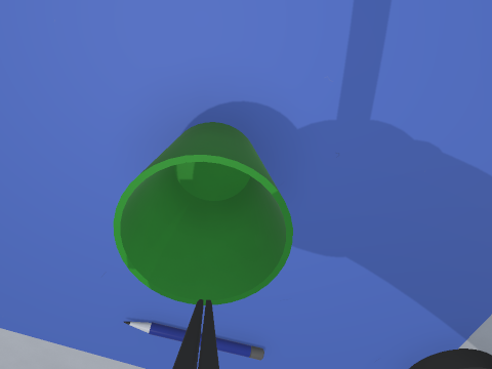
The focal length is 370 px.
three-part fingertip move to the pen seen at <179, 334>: left by 32 mm / down by 135 mm / forward by 106 mm
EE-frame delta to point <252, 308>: right by 25 mm / down by 113 mm / forward by 114 mm
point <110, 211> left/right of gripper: left
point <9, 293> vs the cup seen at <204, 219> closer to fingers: the cup seen at <204, 219>
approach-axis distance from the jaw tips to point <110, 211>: 113 mm
